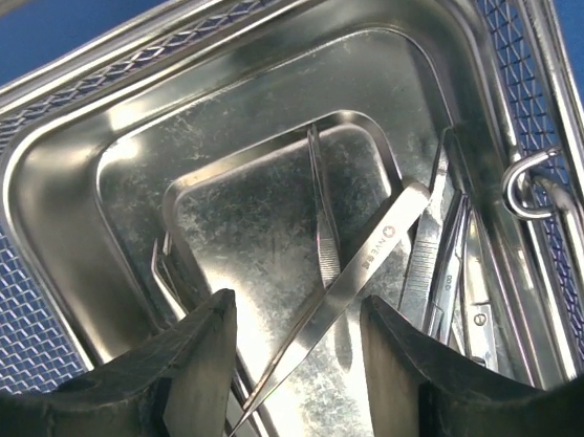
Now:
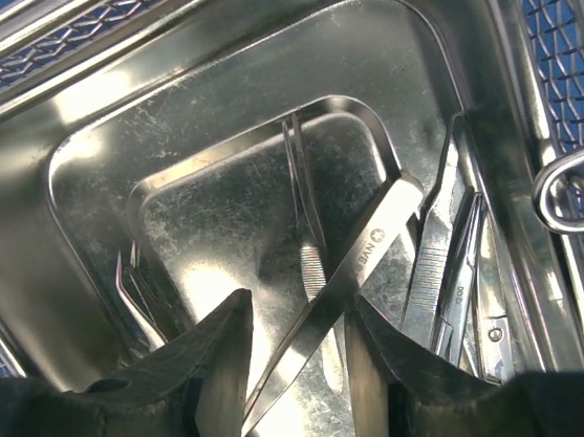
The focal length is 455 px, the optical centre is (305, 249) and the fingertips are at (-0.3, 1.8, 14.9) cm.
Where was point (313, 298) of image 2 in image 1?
[328, 285]
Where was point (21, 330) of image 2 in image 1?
[74, 303]
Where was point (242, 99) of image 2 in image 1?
[267, 111]
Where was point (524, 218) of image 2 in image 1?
[503, 218]
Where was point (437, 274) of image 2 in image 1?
[430, 264]
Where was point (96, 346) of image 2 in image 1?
[129, 324]
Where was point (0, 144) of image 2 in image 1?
[65, 143]
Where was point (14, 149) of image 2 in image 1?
[74, 148]
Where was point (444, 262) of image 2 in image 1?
[435, 254]
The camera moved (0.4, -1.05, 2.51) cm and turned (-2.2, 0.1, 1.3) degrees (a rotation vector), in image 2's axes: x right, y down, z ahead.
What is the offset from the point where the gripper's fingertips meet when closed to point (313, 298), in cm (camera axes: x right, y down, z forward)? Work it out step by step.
Match in image 1: (328, 285)
Lens distortion: small
Corrected for the turn = (328, 285) rotated by (2.2, -0.1, -1.3) degrees = (328, 267)
Parallax in y = 267 − 298 = -31 px
Pixels from centre = 267 − 249 = 18 px
Depth = (focal length × move down − pixels from centre × move ahead) / parallax = (455 × (-1.05) − 18 × 2.51) / (-31) = (-477.75 − 45.18) / (-31) = -522.93 / (-31) = 16.9 cm
Right of the camera = (x − centre x) × depth / focal length = (313 − 305) × 16.9 / 455 = 0.3 cm
Down from the camera = (y − centre y) × depth / focal length = (298 − 249) × 16.9 / 455 = 1.8 cm
Offset = (right, down, depth) − fingertips = (0.3, 1.8, 16.9) − (-0.3, 1.8, 14.9) = (0.6, 0.0, 2.0) cm
Between the fingers? maybe
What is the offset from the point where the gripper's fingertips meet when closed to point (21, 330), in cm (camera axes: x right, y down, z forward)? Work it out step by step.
Match in image 1: (74, 303)
Lens distortion: small
Corrected for the turn = (74, 303) rotated by (2.2, -0.1, -1.3) degrees = (75, 291)
Parallax in x = 75 − 21 = 54 px
Pixels from centre = 75 − 305 = -230 px
Depth = (focal length × move right − pixels from centre × move ahead) / parallax = (455 × 0.4 − (-230) × 2.51) / 54 = (182 − (-577.3)) / 54 = 759.3 / 54 = 14.1 cm
Right of the camera = (x − centre x) × depth / focal length = (21 − 305) × 14.1 / 455 = -8.8 cm
Down from the camera = (y − centre y) × depth / focal length = (330 − 249) × 14.1 / 455 = 2.5 cm
Offset = (right, down, depth) − fingertips = (-8.8, 2.5, 14.1) − (-0.3, 1.8, 14.9) = (-8.5, 0.7, -0.8) cm
Between the fingers? no
